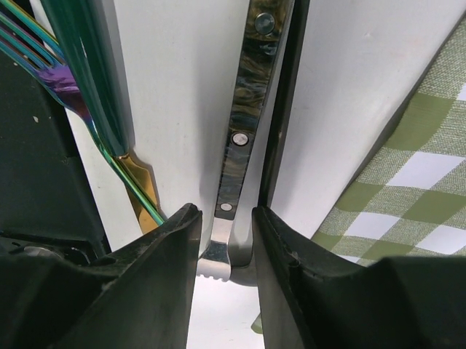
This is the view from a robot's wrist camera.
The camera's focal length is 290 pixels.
Q: Relative to the dark green handle at (73, 18), is steering to the right a move toward or away from it?
A: away from
Q: Suppose a robot drags the dark green handle at (73, 18) a little to the right. Relative to the image, is that away from the centre or toward the centre?
A: toward the centre
